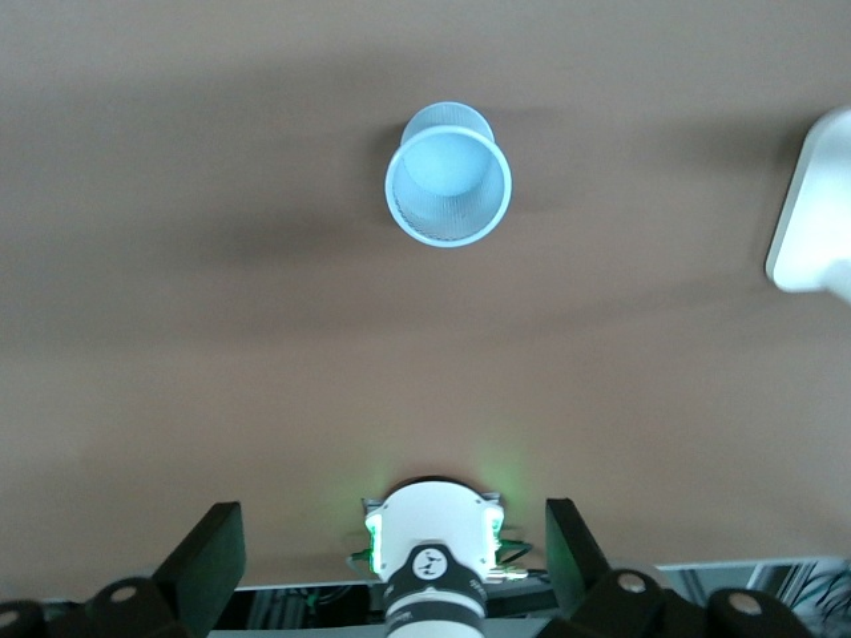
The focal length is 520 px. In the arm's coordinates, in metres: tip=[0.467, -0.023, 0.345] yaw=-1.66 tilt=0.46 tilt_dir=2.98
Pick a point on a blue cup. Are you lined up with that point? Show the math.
Blue cup: at (450, 177)
Spot straight below the gripper: (424, 178)
Gap right in the image ≈ 0.022 m
Gap up in the image ≈ 0.000 m
Image right, in the arm's axes = (cos(yaw), sin(yaw)) = (cos(-1.66), sin(-1.66)) = (-0.089, -0.996)
Image up, in the arm's axes = (-sin(yaw), cos(yaw)) = (0.996, -0.089)
Move = gap right × image right + gap up × image up = 0.022 × (-0.089, -0.996) + 0.000 × (0.996, -0.089) = (-0.002, -0.022) m
Target = tip + move = (0.467, -0.023) + (-0.002, -0.022) = (0.465, -0.045) m
Distance to move = √((-0.002)² + (-0.022)²) = 0.022 m
Lined up (within 0.02 m)? 0.022 ≥ 0.02, so no
